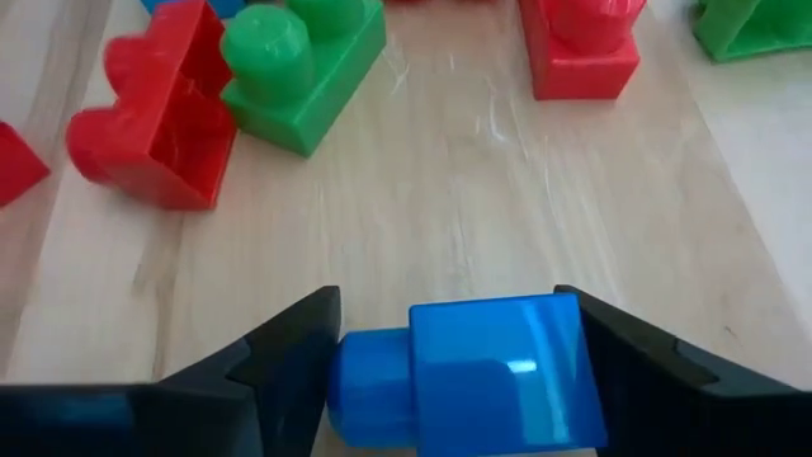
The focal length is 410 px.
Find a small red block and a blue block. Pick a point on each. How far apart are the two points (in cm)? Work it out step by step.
Small red block: at (23, 170), depth ≈ 14.2 cm
Blue block: at (466, 385), depth ≈ 8.1 cm
Difference across the image ≈ 15.4 cm
Depth difference = 14.2 - 8.1 = 6.1 cm
Total distance = √(difference across the image² + depth difference²) = √(15.4² + 6.1²) = 16.6 cm
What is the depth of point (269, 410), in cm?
6.5
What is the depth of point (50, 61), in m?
0.172
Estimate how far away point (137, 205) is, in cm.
14.2
